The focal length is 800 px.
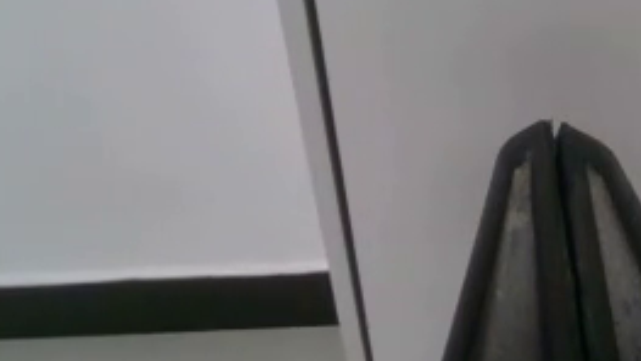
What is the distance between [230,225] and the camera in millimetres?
690

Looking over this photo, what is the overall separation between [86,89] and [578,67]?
432mm

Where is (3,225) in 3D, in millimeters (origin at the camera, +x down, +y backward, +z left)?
(37, -716, 250)

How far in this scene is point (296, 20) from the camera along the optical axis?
0.26 meters

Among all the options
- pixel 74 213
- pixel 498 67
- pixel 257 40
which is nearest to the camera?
pixel 498 67

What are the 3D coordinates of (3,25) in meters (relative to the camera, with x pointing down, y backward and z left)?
(-0.104, -0.595, 0.207)

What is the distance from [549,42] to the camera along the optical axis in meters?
0.26

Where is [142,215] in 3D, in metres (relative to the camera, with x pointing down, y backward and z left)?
(0.029, -0.693, 0.139)

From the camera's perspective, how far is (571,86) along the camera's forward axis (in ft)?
0.90

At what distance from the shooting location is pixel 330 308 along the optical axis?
735 mm

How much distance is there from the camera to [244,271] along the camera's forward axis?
0.72m

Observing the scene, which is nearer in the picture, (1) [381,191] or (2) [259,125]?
(1) [381,191]

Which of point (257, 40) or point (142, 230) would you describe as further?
point (142, 230)

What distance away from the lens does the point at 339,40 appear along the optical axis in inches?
10.51

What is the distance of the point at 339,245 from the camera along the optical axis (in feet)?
1.06

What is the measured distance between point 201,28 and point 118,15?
0.05 m

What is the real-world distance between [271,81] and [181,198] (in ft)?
0.46

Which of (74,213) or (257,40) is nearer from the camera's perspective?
(257,40)

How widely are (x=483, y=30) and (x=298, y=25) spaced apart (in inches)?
2.36

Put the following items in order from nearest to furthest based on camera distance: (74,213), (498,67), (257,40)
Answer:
(498,67) → (257,40) → (74,213)

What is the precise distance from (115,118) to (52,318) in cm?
23.1

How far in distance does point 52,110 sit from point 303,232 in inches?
8.16

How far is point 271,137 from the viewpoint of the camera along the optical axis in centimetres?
62.9
